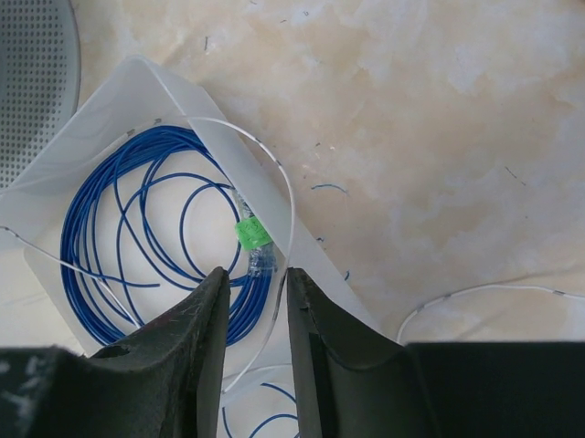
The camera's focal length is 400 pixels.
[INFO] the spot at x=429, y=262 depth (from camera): 8 in
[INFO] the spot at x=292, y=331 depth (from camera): 5 in
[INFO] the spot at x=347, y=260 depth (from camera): 8 in
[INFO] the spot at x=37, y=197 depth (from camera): 9 in
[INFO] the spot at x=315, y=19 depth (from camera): 8 in
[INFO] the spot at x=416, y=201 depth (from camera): 8 in
